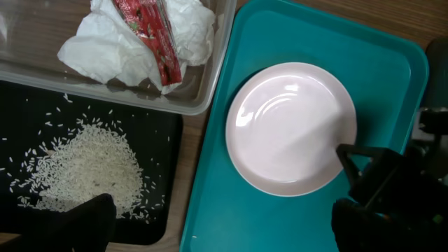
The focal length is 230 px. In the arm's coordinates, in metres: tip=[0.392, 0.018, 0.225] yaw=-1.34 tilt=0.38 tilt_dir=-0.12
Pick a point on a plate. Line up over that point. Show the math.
Plate: pixel (291, 117)
Where the gripper would land: (202, 134)
Gap right in the image ≈ 0.128 m
Gap up in the image ≈ 0.022 m
Image right, in the arm's axes = (cos(yaw), sin(yaw)) = (cos(-1.34), sin(-1.34)) = (0.229, -0.973)
Image up, in the arm's axes = (-sin(yaw), cos(yaw)) = (0.973, 0.229)
Move = gap right × image right + gap up × image up = 0.128 × (0.229, -0.973) + 0.022 × (0.973, 0.229) = (0.051, -0.120) m
New position = tip + move = (0.392, 0.018) + (0.051, -0.120) = (0.443, -0.102) m
Distance to move = √(0.051² + (-0.120)²) = 0.130 m
Lined up before the move (within 0.02 m)? 0.130 ≥ 0.02, so no
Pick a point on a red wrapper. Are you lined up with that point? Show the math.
Red wrapper: pixel (143, 12)
Where the gripper would land: (202, 134)
Gap right in the image ≈ -0.067 m
Gap up in the image ≈ 0.144 m
Image right, in the arm's axes = (cos(yaw), sin(yaw)) = (cos(-1.34), sin(-1.34)) = (0.229, -0.973)
Image up, in the arm's axes = (-sin(yaw), cos(yaw)) = (0.973, 0.229)
Move = gap right × image right + gap up × image up = -0.067 × (0.229, -0.973) + 0.144 × (0.973, 0.229) = (0.125, 0.098) m
New position = tip + move = (0.392, 0.018) + (0.125, 0.098) = (0.517, 0.116) m
Distance to move = √(0.125² + 0.098²) = 0.159 m
Lined up (within 0.02 m)? 0.159 ≥ 0.02, so no
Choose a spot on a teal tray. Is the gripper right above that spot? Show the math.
Teal tray: pixel (243, 220)
Where the gripper would land: (202, 134)
Gap right in the image ≈ 0.061 m
Gap up in the image ≈ -0.133 m
Image right, in the arm's axes = (cos(yaw), sin(yaw)) = (cos(-1.34), sin(-1.34)) = (0.229, -0.973)
Image up, in the arm's axes = (-sin(yaw), cos(yaw)) = (0.973, 0.229)
Move = gap right × image right + gap up × image up = 0.061 × (0.229, -0.973) + (-0.133) × (0.973, 0.229) = (-0.115, -0.090) m
New position = tip + move = (0.392, 0.018) + (-0.115, -0.090) = (0.277, -0.072) m
Distance to move = √((-0.115)² + (-0.090)²) = 0.146 m
Lined up (within 0.02 m)? 0.146 ≥ 0.02, so no
